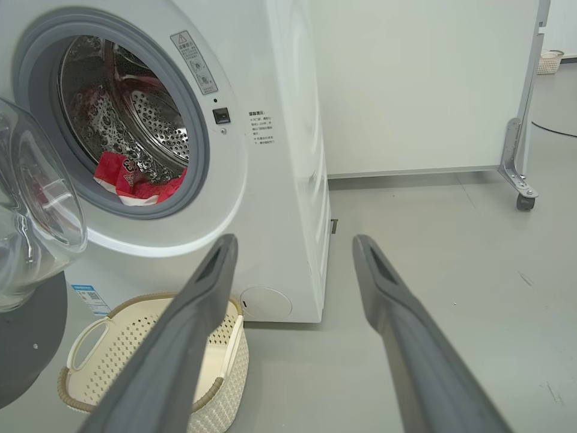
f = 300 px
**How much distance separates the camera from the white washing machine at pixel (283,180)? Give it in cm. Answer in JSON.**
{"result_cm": 44.0}

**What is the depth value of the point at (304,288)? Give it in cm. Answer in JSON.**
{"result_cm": 54.7}

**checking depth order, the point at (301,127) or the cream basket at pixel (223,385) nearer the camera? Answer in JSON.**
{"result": "cream basket at pixel (223,385)"}

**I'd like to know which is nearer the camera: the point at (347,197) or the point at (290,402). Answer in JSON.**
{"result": "point at (290,402)"}

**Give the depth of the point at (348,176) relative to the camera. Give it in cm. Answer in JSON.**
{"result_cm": 104.8}

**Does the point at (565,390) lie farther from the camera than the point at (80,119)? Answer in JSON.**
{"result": false}

